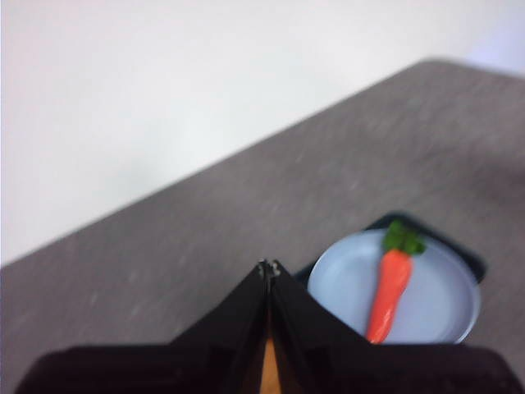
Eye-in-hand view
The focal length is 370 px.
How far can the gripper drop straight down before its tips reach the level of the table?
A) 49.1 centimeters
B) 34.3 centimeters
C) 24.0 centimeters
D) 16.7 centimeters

B) 34.3 centimeters

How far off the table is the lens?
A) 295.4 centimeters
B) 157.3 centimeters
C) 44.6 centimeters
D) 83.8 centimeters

C) 44.6 centimeters

